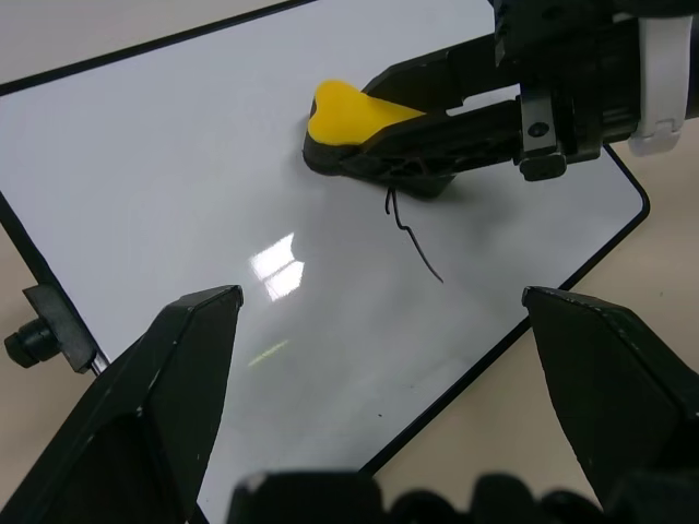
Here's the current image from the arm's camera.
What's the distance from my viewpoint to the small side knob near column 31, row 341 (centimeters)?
11.5
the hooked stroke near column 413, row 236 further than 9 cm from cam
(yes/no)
Yes.
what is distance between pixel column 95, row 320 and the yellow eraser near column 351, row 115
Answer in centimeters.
12.5
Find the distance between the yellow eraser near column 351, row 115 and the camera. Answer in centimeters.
18.3
